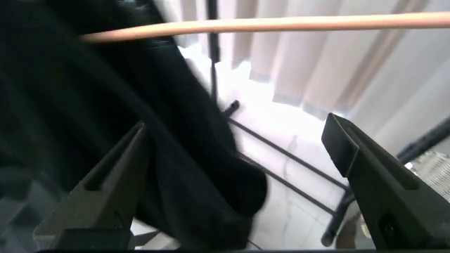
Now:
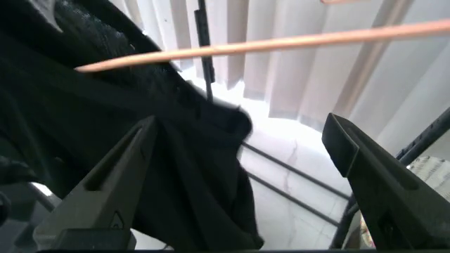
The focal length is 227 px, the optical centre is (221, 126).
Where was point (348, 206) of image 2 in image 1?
[344, 195]
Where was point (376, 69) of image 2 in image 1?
[389, 59]
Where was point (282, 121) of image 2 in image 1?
[284, 107]
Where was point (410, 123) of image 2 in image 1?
[417, 117]
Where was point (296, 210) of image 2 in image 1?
[293, 196]
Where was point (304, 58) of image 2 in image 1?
[314, 43]
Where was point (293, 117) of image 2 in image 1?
[296, 104]
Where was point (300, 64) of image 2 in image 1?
[310, 49]
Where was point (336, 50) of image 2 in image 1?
[350, 36]
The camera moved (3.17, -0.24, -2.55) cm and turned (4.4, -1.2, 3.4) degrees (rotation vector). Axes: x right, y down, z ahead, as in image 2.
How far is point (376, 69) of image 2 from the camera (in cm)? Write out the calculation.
Match in image 1: (389, 59)
Lens distortion: too large to triangulate
Depth by eye ~ 81.4 cm
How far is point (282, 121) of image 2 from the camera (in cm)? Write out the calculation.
Match in image 1: (284, 107)
Lens distortion: small
Without the rotation = (284, 107) rotated by (-4.4, 1.2, -3.4) degrees = (288, 121)
Disparity in x = 288 - 282 = 6 px, too small to triangulate
Depth by eye ~ 128.6 cm
